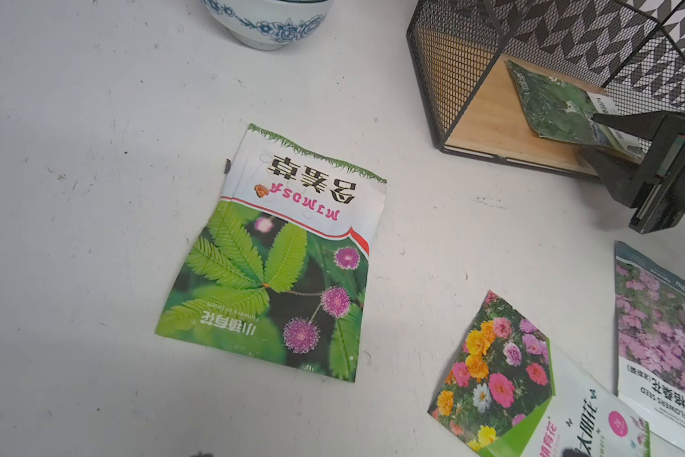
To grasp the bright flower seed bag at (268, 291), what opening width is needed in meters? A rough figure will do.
I'd say 0.10 metres.

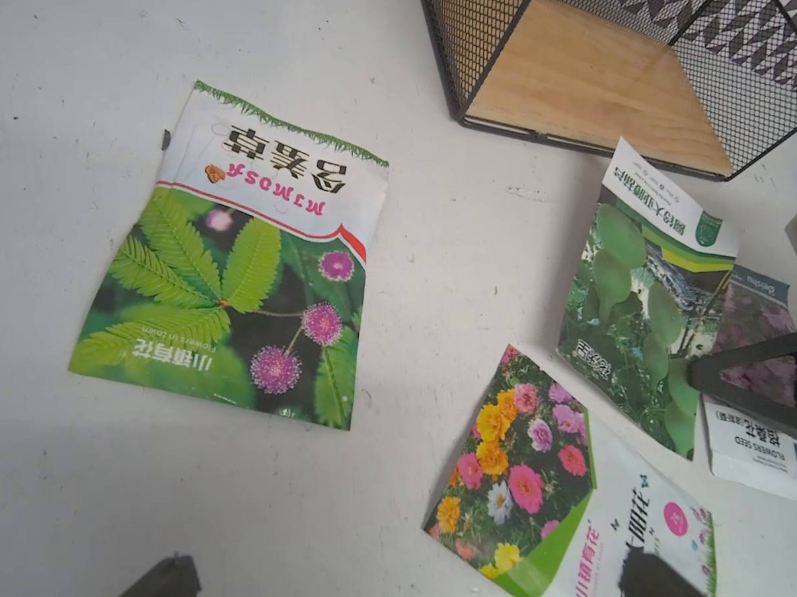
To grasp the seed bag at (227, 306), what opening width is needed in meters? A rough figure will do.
I'd say 0.11 metres.

